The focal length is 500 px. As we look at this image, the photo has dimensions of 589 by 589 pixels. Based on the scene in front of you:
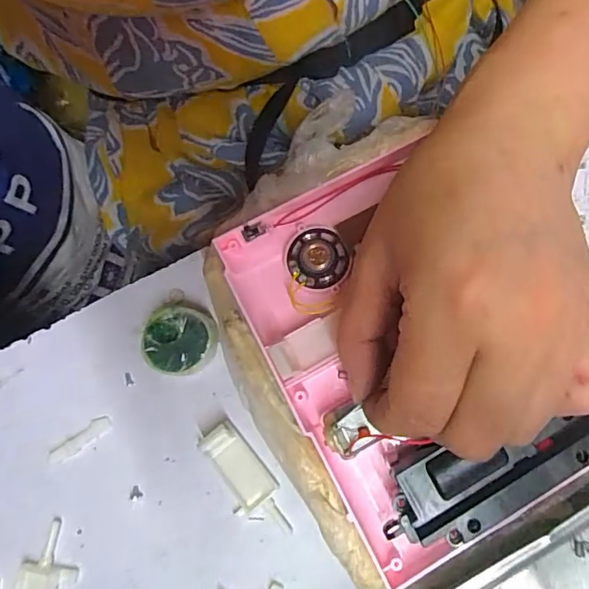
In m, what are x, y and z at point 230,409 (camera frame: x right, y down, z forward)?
(-0.028, 0.056, 0.261)

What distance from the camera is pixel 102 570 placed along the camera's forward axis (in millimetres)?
257

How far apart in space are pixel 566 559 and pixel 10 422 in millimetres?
272

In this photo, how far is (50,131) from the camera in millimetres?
707

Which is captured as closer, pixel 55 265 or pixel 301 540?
pixel 301 540

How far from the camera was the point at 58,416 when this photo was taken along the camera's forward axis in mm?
274

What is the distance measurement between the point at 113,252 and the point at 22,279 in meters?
0.163

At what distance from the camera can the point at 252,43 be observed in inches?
10.72

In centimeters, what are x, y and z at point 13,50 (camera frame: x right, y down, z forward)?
(-18.6, -16.9, 36.7)

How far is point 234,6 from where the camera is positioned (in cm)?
25.9

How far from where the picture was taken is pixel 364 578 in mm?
202

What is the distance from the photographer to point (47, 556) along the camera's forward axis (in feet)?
0.852

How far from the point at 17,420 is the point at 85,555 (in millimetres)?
74

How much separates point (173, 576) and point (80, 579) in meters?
0.043

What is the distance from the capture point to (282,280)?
24.0 cm

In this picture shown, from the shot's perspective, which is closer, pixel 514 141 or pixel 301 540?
pixel 514 141

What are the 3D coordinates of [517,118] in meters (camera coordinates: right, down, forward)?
(0.079, -0.063, 0.162)

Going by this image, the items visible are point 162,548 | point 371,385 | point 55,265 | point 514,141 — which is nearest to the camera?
point 514,141

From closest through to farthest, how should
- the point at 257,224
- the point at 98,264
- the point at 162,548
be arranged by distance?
the point at 257,224 < the point at 162,548 < the point at 98,264

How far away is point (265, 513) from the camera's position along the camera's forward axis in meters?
0.248

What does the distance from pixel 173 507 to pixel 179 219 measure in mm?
182

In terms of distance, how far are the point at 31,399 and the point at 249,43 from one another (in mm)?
217

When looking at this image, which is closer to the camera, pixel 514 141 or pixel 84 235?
pixel 514 141
